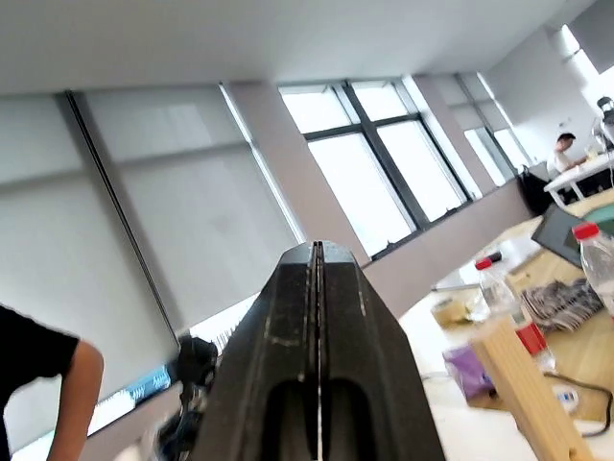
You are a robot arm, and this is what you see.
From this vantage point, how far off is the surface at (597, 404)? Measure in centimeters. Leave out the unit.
40.5
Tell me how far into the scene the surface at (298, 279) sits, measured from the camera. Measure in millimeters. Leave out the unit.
69
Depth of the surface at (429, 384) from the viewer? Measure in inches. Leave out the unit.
28.5
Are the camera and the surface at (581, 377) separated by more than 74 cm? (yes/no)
no
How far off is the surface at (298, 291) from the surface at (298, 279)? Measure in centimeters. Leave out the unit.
0.4
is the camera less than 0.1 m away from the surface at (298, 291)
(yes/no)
yes
